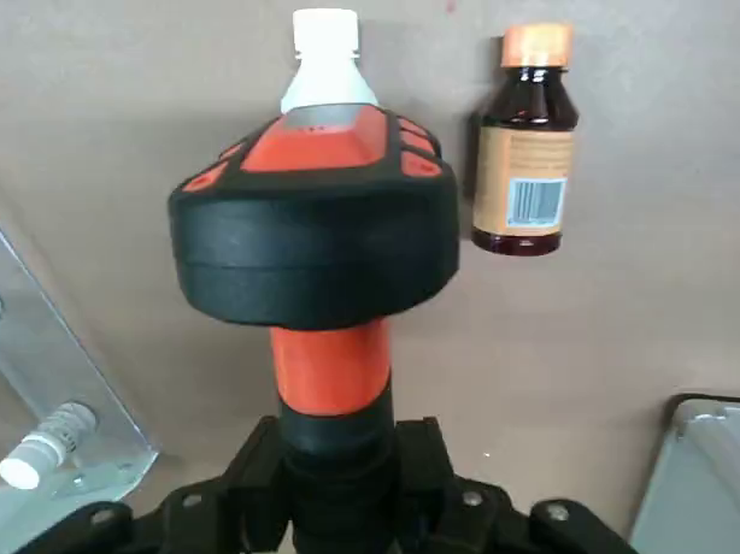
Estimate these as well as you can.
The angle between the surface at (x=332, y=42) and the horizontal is 12°.
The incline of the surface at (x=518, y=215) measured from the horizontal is 4°.
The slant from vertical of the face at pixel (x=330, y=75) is 62°.
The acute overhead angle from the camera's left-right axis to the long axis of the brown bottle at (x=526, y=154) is 90°.
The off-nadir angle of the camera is 24°.
